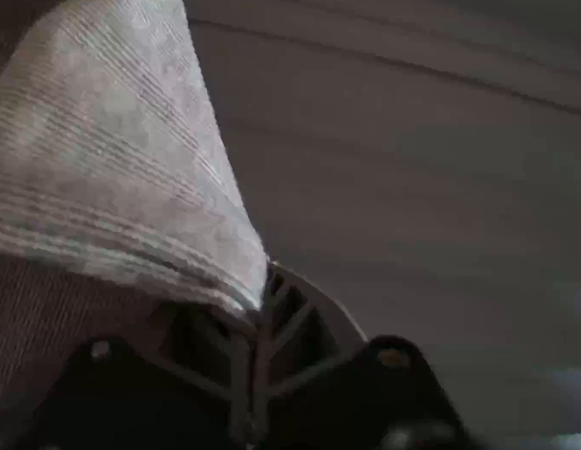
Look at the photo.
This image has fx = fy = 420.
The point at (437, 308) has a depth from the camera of 0.975 m.
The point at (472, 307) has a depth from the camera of 0.986 m.
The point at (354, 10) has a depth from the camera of 0.759 m.
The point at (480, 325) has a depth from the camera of 1.003 m.
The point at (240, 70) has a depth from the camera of 0.778 m.
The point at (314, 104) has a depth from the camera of 0.813 m.
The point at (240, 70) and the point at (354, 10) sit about 0.254 m from each other.
